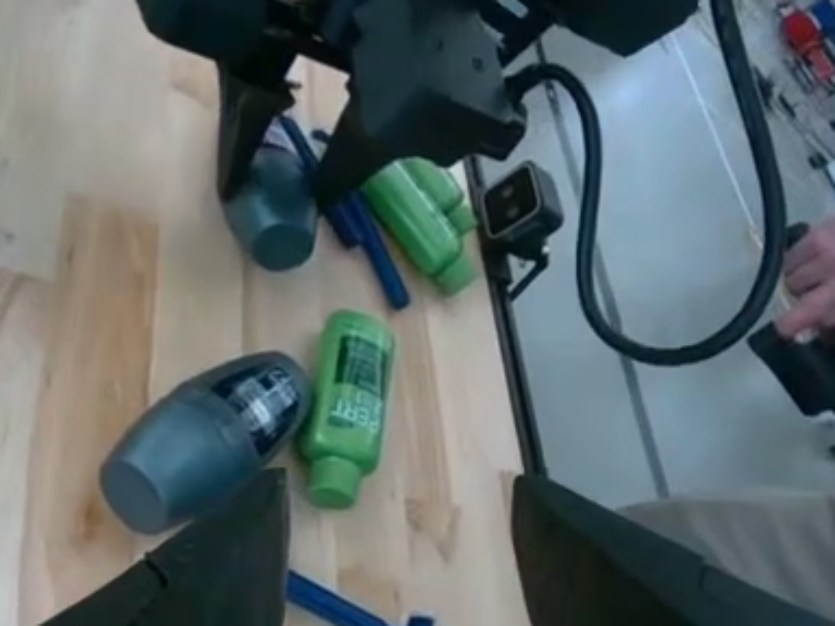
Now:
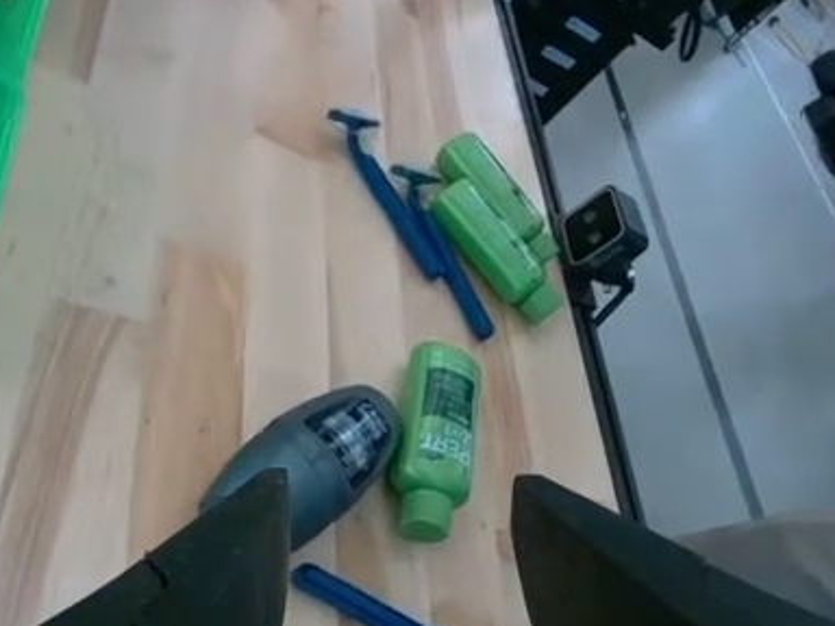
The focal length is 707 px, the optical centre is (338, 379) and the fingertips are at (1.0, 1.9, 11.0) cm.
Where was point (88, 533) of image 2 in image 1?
out of view
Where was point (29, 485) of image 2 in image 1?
out of view
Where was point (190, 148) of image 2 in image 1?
[100, 100]
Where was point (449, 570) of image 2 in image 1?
[356, 537]
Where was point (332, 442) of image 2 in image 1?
[241, 409]
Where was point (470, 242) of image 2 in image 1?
[390, 212]
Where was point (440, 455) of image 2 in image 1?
[350, 423]
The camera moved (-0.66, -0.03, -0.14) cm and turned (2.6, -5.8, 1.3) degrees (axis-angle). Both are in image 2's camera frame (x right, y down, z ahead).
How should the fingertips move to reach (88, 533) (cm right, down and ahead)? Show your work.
Match in image 1: out of view, so can't triangulate
Estimated depth ≈ 22.1 cm
Right of the camera = (x - centre x) * depth / focal length = (88 - 338) * 22.1 / 707 = -7.8 cm
Down from the camera = (y - centre y) * depth / focal length = (533 - 379) * 22.1 / 707 = 4.8 cm
Offset = (right, down, depth) - fingertips = (-7.8, 4.8, 22.1) - (1.0, 1.9, 11.0) = (-8.8, 2.9, 11.1) cm
Between the fingers? no
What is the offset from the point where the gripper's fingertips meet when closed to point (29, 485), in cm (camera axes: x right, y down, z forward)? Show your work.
Match in image 1: out of view, so can't triangulate
Estimated depth ≈ 21.8 cm
Right of the camera = (x - centre x) * depth / focal length = (29 - 338) * 21.8 / 707 = -9.5 cm
Down from the camera = (y - centre y) * depth / focal length = (485 - 379) * 21.8 / 707 = 3.3 cm
Offset = (right, down, depth) - fingertips = (-9.5, 3.3, 21.8) - (1.0, 1.9, 11.0) = (-10.5, 1.4, 10.8) cm
Between the fingers? no
